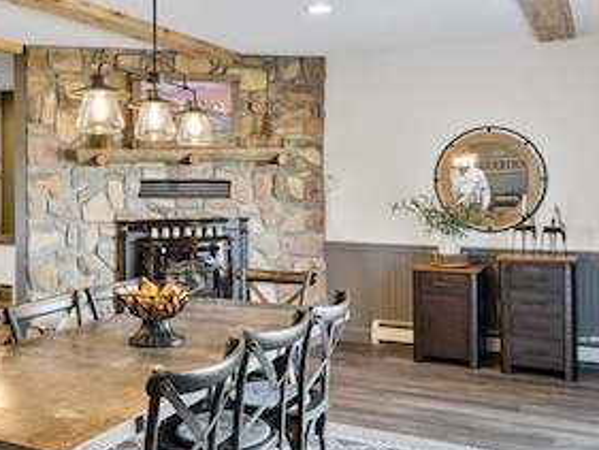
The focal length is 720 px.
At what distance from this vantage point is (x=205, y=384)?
1.96 m

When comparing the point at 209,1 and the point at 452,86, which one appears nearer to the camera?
the point at 209,1

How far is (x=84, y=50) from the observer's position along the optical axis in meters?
5.17

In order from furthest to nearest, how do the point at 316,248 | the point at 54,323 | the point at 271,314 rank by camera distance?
the point at 316,248, the point at 54,323, the point at 271,314

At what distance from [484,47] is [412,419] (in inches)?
116

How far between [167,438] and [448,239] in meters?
3.44

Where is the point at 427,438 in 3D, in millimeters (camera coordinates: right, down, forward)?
(644, 1094, 3875)

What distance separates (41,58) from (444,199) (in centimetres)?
327

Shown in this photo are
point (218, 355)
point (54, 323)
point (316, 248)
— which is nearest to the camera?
point (218, 355)

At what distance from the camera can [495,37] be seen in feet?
17.6

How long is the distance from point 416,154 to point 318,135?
0.81 m

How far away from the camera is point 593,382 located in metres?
5.05

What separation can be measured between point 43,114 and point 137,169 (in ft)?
2.68

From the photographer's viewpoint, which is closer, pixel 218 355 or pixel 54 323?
pixel 218 355

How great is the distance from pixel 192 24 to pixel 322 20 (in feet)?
2.79

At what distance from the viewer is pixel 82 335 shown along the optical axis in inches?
113

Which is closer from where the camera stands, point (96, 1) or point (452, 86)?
point (96, 1)

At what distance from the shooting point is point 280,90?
230 inches

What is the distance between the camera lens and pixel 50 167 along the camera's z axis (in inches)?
203

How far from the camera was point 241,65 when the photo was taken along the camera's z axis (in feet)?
18.6

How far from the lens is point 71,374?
229 cm

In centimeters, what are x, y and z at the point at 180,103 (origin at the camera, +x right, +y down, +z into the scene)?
(-93, -94, 543)

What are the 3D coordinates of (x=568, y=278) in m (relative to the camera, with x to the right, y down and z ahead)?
(1.79, 0.35, 5.09)
